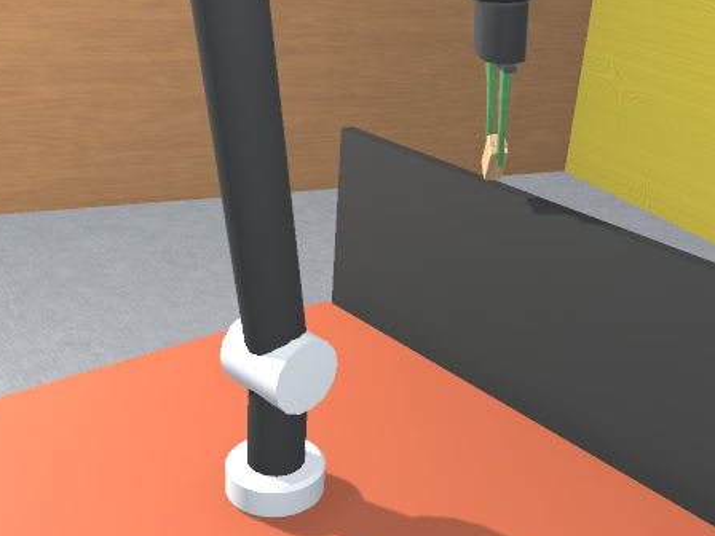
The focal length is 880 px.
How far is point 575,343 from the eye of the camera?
0.943 metres

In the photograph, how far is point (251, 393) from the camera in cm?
79.7

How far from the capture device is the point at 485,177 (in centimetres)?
94.8

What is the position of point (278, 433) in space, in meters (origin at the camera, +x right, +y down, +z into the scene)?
(-0.071, 0.150, 0.799)

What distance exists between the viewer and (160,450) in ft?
2.973

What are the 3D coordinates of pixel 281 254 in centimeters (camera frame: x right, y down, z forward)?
(-6.1, -1.1, 72.2)

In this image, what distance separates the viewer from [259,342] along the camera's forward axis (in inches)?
29.93

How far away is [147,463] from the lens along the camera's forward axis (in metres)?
0.886

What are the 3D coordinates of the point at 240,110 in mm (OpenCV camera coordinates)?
(-85, -114, 654)

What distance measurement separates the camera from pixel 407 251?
1.126 meters

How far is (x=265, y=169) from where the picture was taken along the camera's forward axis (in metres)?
0.682

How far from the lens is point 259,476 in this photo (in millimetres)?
818
